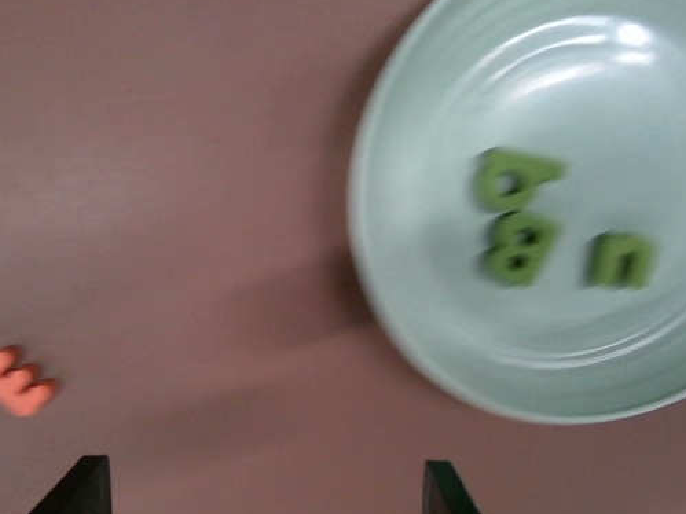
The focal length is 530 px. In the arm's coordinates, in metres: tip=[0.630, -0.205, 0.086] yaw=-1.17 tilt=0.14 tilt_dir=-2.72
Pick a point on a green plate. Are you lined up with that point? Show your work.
Green plate: at (407, 294)
Where the gripper would land: (278, 370)
Error right in the picture ≈ 0.057 m
Error up in the picture ≈ 0.040 m
Picture right, in the arm's axes = (cos(yaw), sin(yaw)) = (cos(-1.17), sin(-1.17)) = (0.390, -0.921)
Picture up, in the arm's axes = (-sin(yaw), cos(yaw)) = (0.921, 0.390)
Move = error right * picture right + error up * picture up = 0.057 * (0.390, -0.921) + 0.040 * (0.921, 0.390) = (0.059, -0.037) m
New position = tip + move = (0.630, -0.205) + (0.059, -0.037) = (0.689, -0.242) m
Distance to move = sqrt(0.059^2 + (-0.037)^2) = 0.070 m
Lined up (within 0.02 m)? 0.070 >= 0.02, so no
